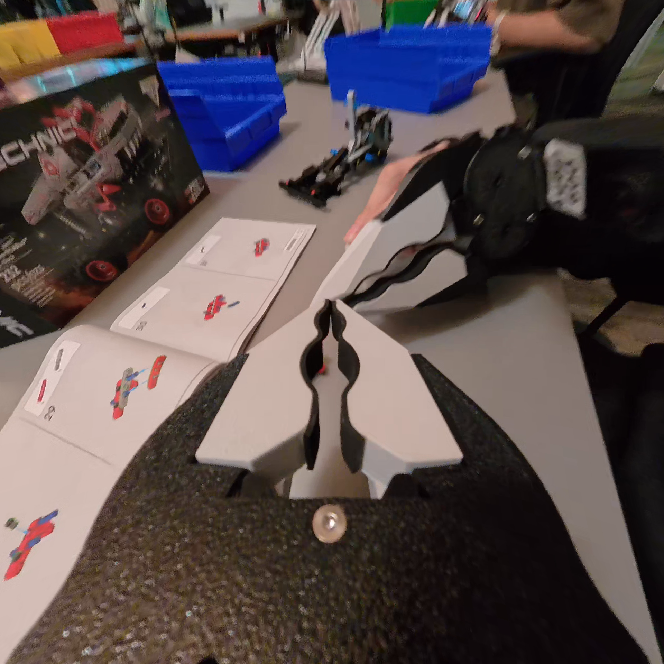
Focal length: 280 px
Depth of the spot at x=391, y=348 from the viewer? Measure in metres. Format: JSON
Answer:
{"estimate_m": 0.100}
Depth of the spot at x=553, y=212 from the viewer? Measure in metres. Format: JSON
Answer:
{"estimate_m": 0.196}
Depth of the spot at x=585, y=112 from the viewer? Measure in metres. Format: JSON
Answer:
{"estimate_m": 0.832}
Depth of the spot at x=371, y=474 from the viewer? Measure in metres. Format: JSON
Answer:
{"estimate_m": 0.074}
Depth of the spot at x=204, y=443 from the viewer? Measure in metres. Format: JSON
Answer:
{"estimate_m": 0.068}
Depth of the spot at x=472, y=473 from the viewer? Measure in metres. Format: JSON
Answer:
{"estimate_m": 0.062}
